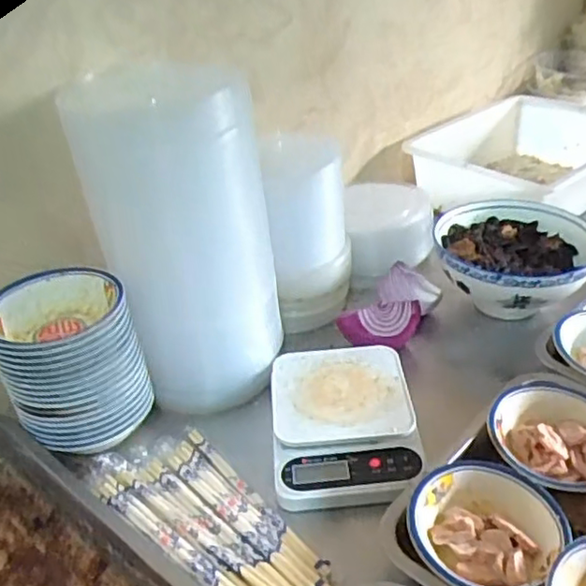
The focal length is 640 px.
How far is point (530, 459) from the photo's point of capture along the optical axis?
0.594 metres

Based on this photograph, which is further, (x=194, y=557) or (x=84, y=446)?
(x=84, y=446)

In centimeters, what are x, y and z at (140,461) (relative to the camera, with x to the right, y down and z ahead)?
(-14.8, 16.5, 62.7)

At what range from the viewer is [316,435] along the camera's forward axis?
24.31 inches

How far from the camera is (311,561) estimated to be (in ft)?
1.744

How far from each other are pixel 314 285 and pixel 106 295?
260 millimetres

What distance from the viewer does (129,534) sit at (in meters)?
0.523

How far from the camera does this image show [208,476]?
2.000 feet

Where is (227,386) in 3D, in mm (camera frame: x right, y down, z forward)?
(-72, 102, 706)

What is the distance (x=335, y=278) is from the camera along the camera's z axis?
80.1 cm

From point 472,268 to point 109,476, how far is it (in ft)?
1.470

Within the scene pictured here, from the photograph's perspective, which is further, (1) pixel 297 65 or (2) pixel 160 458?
(1) pixel 297 65

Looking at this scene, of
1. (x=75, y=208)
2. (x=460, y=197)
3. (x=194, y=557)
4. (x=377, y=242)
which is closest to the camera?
(x=194, y=557)

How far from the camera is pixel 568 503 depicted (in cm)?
57.4

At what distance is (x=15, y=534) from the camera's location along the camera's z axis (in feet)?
1.878

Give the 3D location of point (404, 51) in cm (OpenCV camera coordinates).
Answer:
(17.7, -38.0, 102.5)

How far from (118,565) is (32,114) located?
0.410 m

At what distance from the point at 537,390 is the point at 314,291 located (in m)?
0.289

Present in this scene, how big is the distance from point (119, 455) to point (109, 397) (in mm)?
61

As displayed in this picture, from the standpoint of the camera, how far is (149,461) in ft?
2.056

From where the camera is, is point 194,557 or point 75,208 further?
point 75,208

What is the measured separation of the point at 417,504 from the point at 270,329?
25.4 cm

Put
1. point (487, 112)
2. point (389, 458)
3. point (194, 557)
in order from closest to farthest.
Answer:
point (194, 557) < point (389, 458) < point (487, 112)
